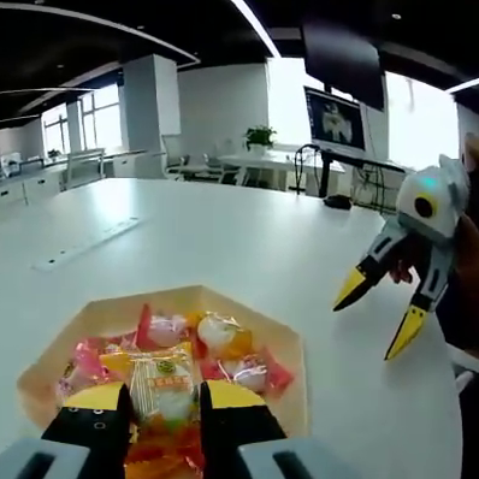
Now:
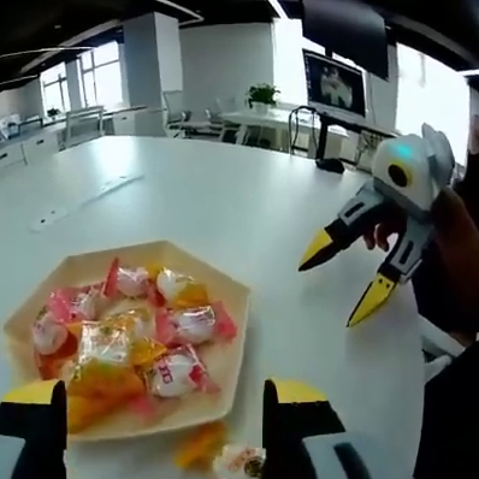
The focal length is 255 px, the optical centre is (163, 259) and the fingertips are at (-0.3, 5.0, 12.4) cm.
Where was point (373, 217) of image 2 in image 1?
[399, 250]
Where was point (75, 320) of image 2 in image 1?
[108, 376]
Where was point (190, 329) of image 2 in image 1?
[242, 379]
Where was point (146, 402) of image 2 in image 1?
[201, 463]
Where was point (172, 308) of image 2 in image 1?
[221, 358]
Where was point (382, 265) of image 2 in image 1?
[413, 296]
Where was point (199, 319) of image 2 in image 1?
[250, 368]
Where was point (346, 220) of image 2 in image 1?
[375, 257]
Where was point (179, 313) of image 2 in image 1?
[230, 363]
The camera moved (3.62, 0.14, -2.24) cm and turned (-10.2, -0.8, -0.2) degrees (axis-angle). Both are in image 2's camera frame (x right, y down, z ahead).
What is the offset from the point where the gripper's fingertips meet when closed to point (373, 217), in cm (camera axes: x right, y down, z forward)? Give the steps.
Same point in image 1: (399, 250)
Lens distortion: too large to triangulate
Depth by eye ≈ 19.2 cm
Right of the camera ≈ 21.5 cm
Down from the camera ≈ -4.4 cm
Offset = (right, down, depth) − fingertips = (21.5, -4.4, 19.2) − (-0.3, 5.0, 12.4) = (21.8, -9.4, 6.8) cm
Between the fingers? no
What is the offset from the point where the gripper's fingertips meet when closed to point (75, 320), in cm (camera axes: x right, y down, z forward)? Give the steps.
Same point in image 1: (108, 376)
Lens distortion: noticeable, but triangulation still works here
With the camera's turn undone = (108, 376) rotated by (10.2, 0.8, 0.2) degrees = (115, 324)
Parallax in x = 115 − 75 = 40 px
Pixels from centre = 115 − 163 = -48 px
Depth = (focal length × move right − pixels from centre × move ahead) / parallax = (255 × 3.62 − (-48) × (-2.24)) / 40 = (923.1 − 107.52) / 40 = 815.58 / 40 = 20.4 cm
Right of the camera ≈ -7.6 cm
Down from the camera ≈ 5.2 cm
Offset = (right, down, depth) − fingertips = (-7.6, 5.2, 20.4) − (-0.3, 5.0, 12.4) = (-7.3, 0.2, 8.0) cm
Between the fingers? no
